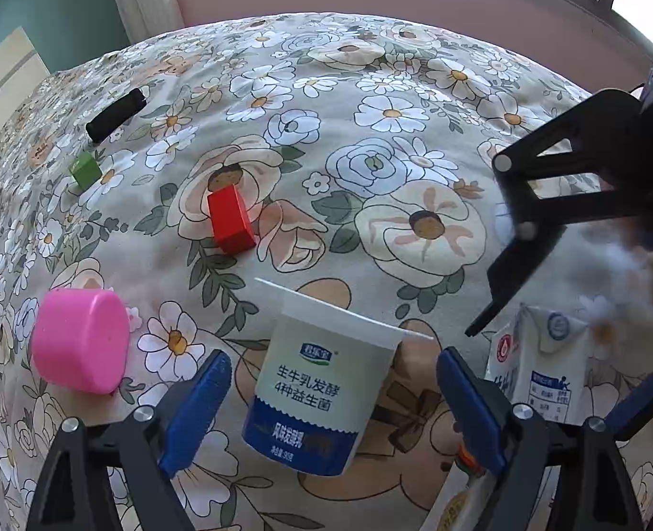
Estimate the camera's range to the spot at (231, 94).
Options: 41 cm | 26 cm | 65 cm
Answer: 26 cm
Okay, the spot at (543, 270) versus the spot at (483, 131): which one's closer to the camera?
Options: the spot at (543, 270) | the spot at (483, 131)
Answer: the spot at (543, 270)
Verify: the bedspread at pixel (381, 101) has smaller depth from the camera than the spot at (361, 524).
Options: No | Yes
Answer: No
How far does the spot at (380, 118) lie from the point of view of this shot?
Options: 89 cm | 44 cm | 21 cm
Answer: 21 cm
